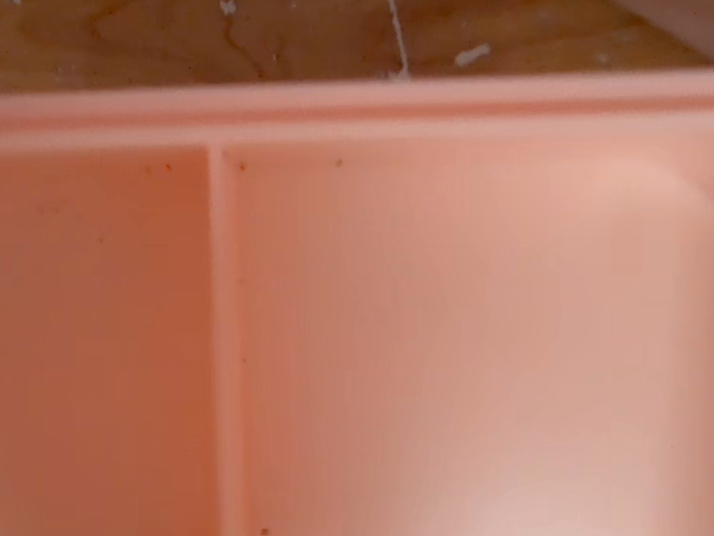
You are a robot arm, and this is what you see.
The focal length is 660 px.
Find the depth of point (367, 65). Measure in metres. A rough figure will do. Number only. 0.20
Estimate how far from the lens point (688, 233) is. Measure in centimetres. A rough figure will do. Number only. 11
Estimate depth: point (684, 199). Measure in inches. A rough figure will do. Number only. 4
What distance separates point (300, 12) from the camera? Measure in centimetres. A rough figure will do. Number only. 20
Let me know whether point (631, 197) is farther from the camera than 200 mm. nope
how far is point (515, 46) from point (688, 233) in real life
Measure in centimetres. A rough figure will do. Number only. 11
